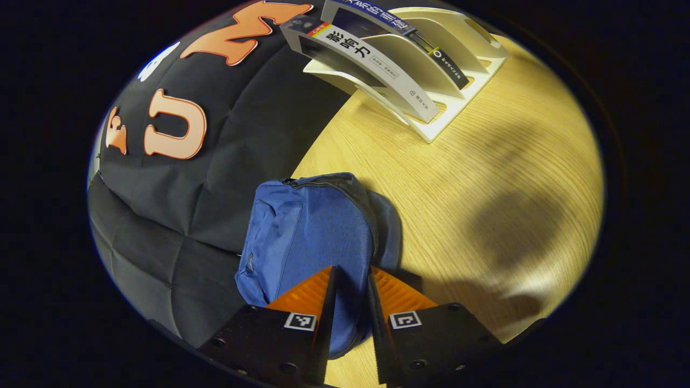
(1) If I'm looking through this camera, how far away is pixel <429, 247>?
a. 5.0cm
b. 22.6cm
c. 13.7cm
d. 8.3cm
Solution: c.
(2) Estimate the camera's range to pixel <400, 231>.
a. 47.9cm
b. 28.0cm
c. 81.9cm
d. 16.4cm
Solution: d.
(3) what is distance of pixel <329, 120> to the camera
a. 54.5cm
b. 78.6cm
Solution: a.
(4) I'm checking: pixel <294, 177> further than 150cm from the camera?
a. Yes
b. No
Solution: b.
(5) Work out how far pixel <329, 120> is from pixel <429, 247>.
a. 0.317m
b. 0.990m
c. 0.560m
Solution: c.
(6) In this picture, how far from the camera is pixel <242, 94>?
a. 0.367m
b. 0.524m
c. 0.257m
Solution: a.
